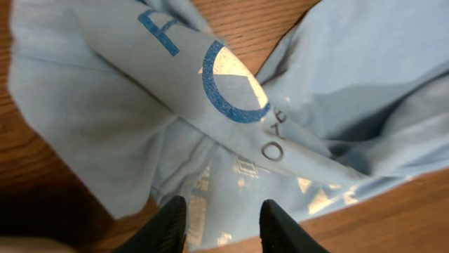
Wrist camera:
Q1. Find the left/right offset of the cloth at pixel (137,95) relative to the tips of the gripper. Give it in millimeters. Roughly is fine.
A1. left: 70

Q2. What is the vertical displacement of the cloth at pixel (137,95) from the gripper axis in the end effector's frame, in millimeters? Roughly is fine.
A2. up: 14

Q3. How far must I push the gripper forward so the fingertips line up with the cloth at pixel (137,95), in millimeters? Roughly is fine. Just the number.
A3. 106

